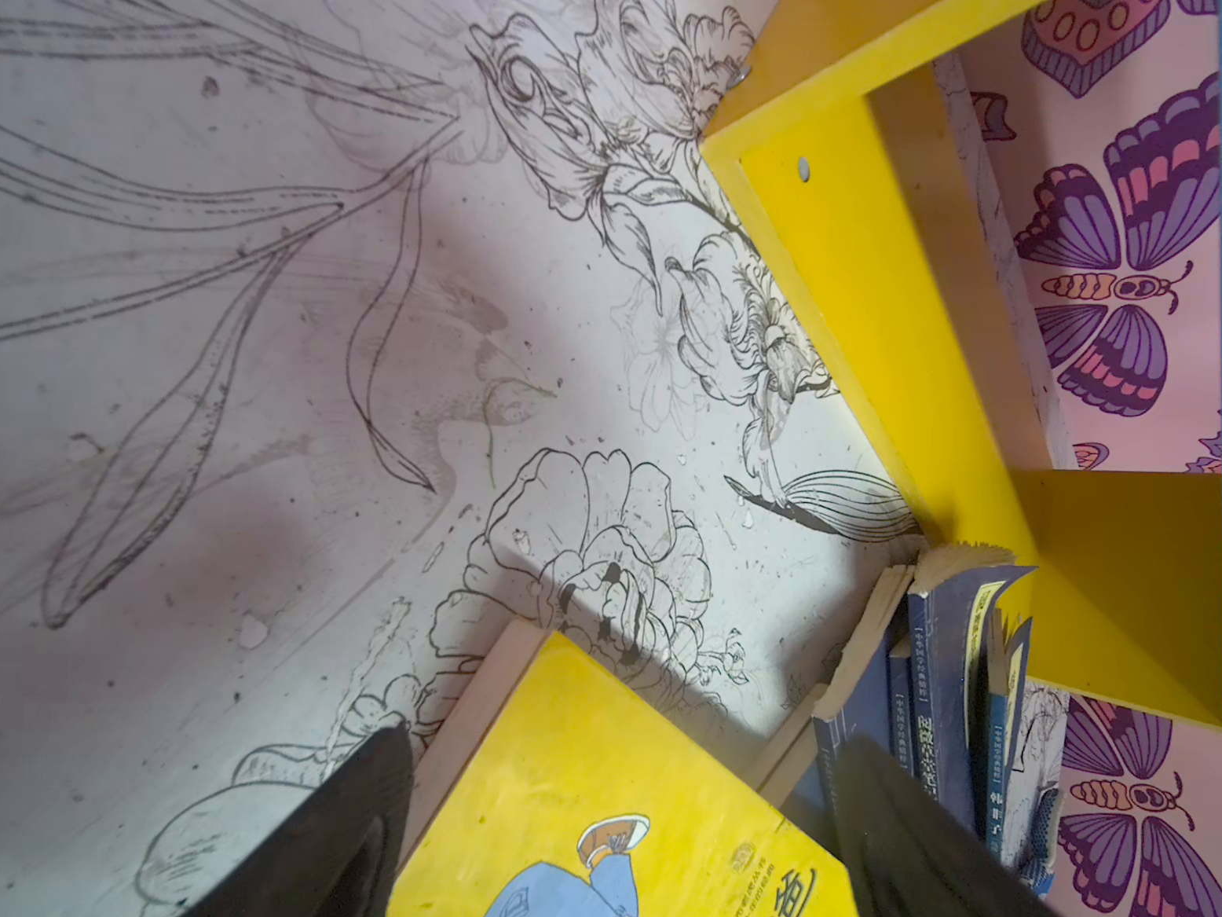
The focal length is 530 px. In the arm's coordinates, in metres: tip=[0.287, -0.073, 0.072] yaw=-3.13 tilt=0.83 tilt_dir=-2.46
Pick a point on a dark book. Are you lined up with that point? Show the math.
Dark book: at (961, 581)
Going straight down, the gripper lands at: (455, 664)
Gap right in the picture ≈ 0.248 m
Gap up in the picture ≈ -0.005 m (measured parallel to the ground, though from here the point appears above the landing spot)
Picture right, in the arm's axes = (cos(yaw), sin(yaw)) = (cos(-3.13), sin(-3.13)) = (-1.000, -0.012)
Picture up, in the arm's axes = (-sin(yaw), cos(yaw)) = (0.012, -1.000)
Move = gap right * picture right + gap up * picture up = 0.248 * (-1.000, -0.012) + (-0.005) * (0.012, -1.000) = (-0.248, 0.002) m
Target = tip + move = (0.287, -0.073) + (-0.248, 0.002) = (0.039, -0.071) m
Length of the move = sqrt((-0.248)^2 + 0.002^2) = 0.248 m
Lined up (within 0.02 m)? 0.248 >= 0.02, so no
